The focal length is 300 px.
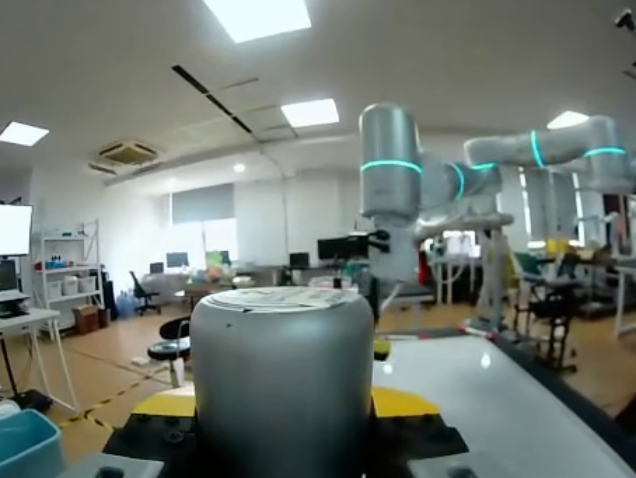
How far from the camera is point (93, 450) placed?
3.074 feet

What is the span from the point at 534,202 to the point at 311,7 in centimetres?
479.3

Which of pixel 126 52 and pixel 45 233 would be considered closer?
pixel 126 52

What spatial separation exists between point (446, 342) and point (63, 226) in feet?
16.977

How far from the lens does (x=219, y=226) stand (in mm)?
5133

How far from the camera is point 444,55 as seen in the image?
6.963 ft

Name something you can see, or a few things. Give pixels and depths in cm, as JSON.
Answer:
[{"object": "inspection probe", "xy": [285, 405], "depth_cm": 6.1}]

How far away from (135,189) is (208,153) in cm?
194.0

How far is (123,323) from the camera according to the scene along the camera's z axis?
12.446ft

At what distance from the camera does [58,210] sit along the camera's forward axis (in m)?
3.338

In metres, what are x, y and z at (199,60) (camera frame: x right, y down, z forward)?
(-0.941, -1.516, 2.018)

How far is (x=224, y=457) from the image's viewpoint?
62mm

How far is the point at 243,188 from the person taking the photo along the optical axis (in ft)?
16.815

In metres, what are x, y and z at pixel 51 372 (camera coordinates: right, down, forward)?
(-2.501, 1.218, 1.725)

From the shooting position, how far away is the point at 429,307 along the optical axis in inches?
164.36

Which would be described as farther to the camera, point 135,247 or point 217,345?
point 135,247

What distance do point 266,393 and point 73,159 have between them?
4831mm

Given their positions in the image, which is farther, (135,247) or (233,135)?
(135,247)
